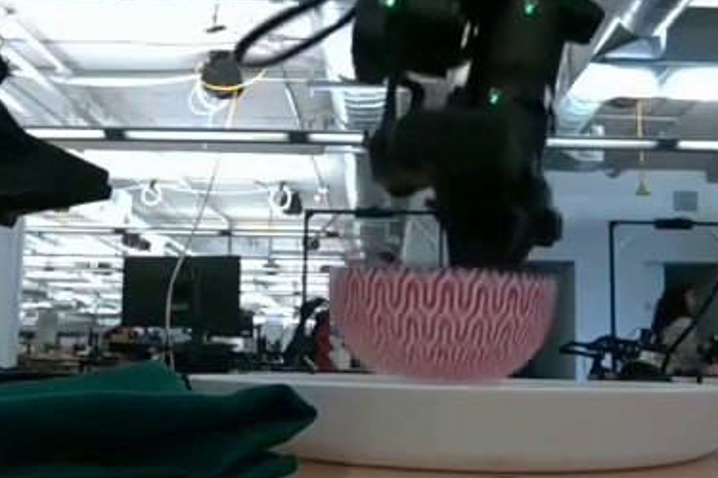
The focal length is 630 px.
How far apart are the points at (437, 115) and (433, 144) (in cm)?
1.5
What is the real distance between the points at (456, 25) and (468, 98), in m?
0.046
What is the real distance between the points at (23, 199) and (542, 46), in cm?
37.5
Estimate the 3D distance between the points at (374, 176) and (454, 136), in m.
0.105
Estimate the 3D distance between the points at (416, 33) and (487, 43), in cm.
4.3
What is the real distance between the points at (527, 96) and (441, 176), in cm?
7.9
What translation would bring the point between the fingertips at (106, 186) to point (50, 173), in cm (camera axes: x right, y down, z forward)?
-2.0, -0.1, -3.9
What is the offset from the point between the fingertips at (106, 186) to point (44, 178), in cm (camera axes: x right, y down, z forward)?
-2.3, 0.3, -4.1
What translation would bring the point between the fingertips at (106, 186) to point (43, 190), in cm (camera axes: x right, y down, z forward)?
-2.4, 1.0, -4.0
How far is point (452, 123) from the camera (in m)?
0.306
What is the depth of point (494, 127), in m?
0.298
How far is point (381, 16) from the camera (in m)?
0.379
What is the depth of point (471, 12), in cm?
40.4
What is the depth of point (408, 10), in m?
0.376
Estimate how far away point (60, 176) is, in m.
0.419
